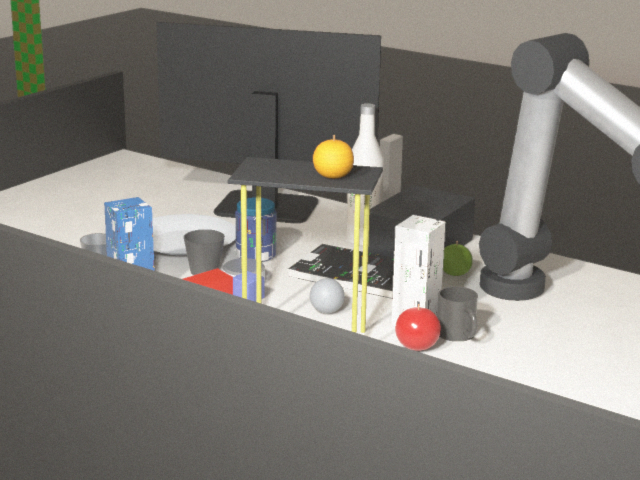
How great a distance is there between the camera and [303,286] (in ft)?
8.024

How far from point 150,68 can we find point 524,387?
553.8 cm

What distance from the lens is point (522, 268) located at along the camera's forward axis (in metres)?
2.398

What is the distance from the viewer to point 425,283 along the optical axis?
2215 millimetres

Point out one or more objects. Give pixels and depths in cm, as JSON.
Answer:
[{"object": "monitor", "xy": [262, 98], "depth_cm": 274.0}, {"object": "box", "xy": [417, 264], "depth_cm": 221.1}]

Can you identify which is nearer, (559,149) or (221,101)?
(221,101)

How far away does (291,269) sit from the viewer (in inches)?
97.74

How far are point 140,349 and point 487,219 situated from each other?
2.935 m

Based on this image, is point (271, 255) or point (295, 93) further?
point (295, 93)

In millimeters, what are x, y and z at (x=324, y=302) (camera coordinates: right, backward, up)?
(8, -2292, -117)

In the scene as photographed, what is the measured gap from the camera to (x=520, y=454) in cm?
151.2

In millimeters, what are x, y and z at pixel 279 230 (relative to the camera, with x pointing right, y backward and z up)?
(-90, -2733, 21)

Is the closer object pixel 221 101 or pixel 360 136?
pixel 360 136

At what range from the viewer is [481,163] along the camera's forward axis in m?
5.280

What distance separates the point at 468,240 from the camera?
2.676 metres

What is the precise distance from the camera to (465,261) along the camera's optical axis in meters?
2.474

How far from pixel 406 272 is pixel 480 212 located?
2527mm

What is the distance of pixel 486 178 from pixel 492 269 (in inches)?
107.30
